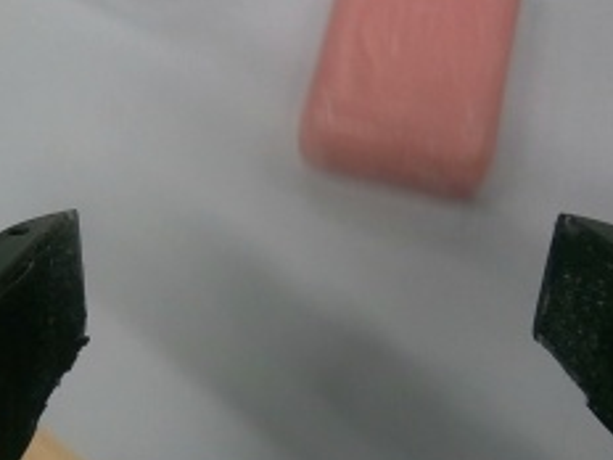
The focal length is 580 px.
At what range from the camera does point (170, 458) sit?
160mm

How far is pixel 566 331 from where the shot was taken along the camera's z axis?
0.09 metres

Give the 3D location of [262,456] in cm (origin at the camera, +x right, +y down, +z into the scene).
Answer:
(-1.2, 6.2, 15.9)

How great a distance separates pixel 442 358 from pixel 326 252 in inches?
1.74

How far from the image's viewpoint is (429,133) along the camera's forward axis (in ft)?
0.50

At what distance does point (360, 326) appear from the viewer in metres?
0.17

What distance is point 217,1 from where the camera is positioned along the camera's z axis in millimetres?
202

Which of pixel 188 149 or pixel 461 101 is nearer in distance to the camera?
pixel 461 101

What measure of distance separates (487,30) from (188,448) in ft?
0.47

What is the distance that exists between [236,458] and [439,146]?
0.10 metres

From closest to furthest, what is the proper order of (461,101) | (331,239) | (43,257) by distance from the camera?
(43,257) < (461,101) < (331,239)

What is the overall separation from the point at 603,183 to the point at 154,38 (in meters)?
0.15

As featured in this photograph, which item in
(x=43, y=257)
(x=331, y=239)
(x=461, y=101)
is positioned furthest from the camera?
(x=331, y=239)

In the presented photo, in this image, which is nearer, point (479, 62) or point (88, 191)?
point (479, 62)

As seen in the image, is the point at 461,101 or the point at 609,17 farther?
the point at 609,17

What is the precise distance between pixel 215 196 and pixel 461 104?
0.08m

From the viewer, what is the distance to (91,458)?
0.16 metres

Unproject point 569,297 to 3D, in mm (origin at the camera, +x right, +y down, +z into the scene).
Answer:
(39, 10, 89)

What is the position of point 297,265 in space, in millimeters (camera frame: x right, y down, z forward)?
(-3, 11, 174)

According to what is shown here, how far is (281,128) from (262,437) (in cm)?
9.5

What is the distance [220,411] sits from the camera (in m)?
0.16

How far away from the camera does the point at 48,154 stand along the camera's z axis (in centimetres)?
18.8

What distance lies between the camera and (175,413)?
0.16 metres
